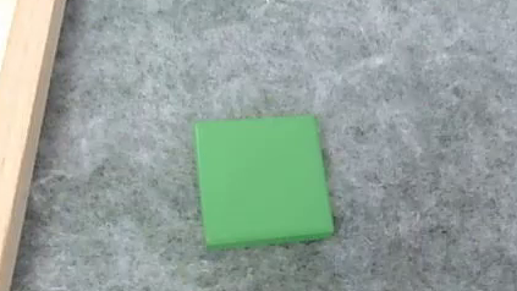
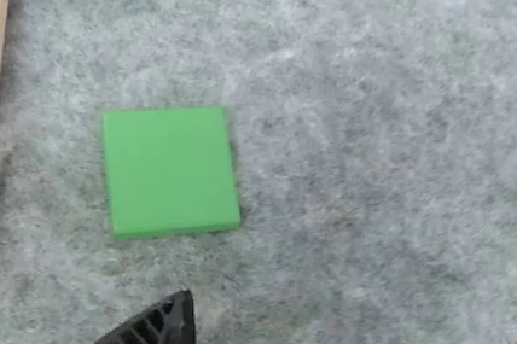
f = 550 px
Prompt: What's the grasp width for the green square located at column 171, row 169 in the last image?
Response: 37 mm

